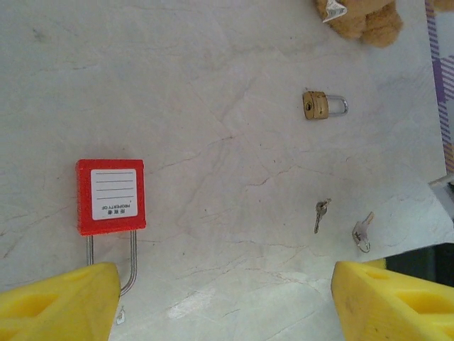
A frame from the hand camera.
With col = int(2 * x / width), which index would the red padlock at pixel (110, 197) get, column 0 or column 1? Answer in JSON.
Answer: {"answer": "column 0"}
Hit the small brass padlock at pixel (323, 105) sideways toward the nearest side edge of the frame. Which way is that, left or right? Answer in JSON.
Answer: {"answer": "right"}
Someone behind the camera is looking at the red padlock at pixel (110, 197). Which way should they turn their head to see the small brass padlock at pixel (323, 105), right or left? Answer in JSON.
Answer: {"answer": "right"}
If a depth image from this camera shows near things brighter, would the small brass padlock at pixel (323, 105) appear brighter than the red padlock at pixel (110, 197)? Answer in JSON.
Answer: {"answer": "no"}
